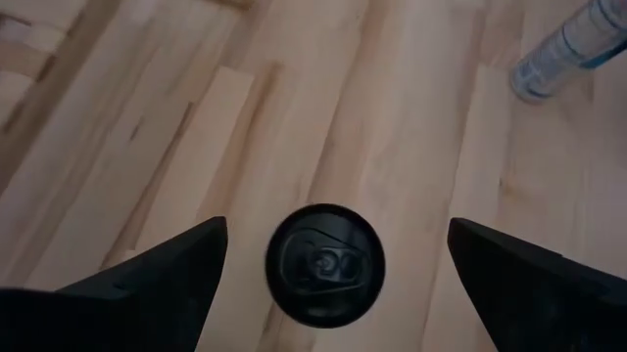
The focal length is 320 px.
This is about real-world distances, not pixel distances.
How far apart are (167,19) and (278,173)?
0.718 ft

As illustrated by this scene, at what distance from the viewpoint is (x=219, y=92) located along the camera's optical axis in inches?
13.04

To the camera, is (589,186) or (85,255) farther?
(589,186)

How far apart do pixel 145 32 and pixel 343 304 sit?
1.168 feet

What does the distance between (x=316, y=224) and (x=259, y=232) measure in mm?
159

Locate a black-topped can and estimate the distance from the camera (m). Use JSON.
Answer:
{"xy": [323, 262], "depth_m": 0.144}

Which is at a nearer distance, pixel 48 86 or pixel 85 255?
pixel 48 86

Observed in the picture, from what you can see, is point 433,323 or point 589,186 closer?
point 433,323

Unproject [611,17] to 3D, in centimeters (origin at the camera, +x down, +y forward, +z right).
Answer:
(-12.8, 25.0, 23.5)

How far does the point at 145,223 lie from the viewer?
0.290 meters

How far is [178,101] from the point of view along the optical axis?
325mm

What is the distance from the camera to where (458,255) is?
0.328ft

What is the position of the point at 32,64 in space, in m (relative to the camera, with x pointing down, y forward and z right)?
(-0.052, 0.143, -0.128)

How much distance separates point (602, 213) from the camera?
33.3 centimetres

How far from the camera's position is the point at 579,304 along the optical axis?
6.1 cm

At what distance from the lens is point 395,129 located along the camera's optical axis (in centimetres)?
33.7

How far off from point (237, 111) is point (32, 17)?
245 millimetres

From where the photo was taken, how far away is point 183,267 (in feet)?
0.249
